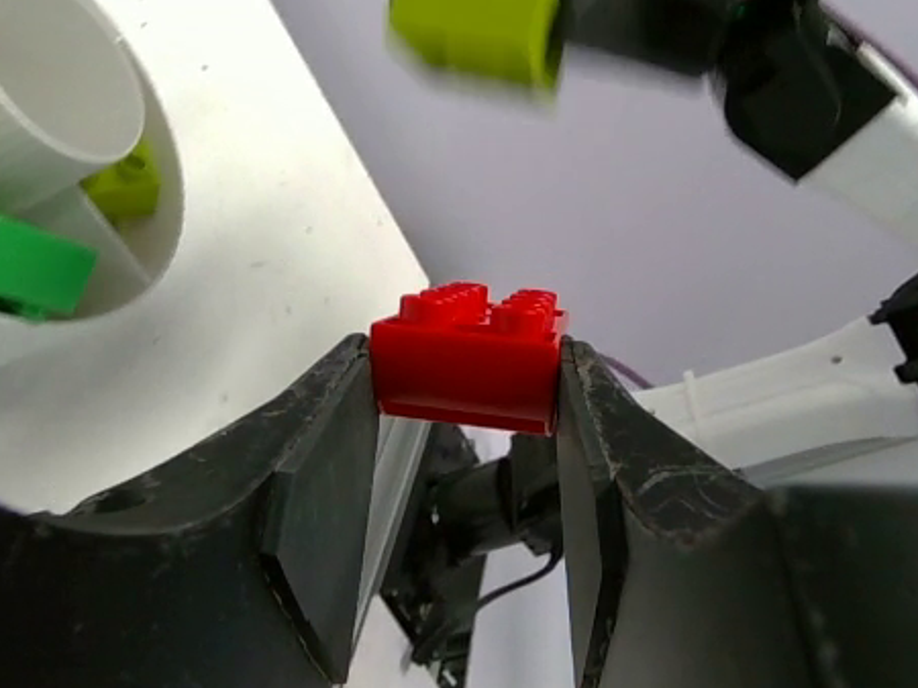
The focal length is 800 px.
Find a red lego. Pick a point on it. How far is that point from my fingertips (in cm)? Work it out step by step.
Where the fingertips would meet: at (467, 357), depth ≈ 14.9 cm
Red lego: at (460, 360), depth ≈ 13.2 cm
Forward = object depth − fingertip depth = 13.2 − 14.9 = -1.7 cm
Right of the fingertips ≈ -0.1 cm
Down from the fingertips ≈ -0.1 cm
Distance = √(forward² + right² + down²) = √((-1.7)² + (-0.1)² + (-0.1)²) = 1.7 cm
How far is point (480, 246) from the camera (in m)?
0.82
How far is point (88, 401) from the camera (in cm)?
34.9
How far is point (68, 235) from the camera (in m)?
0.26
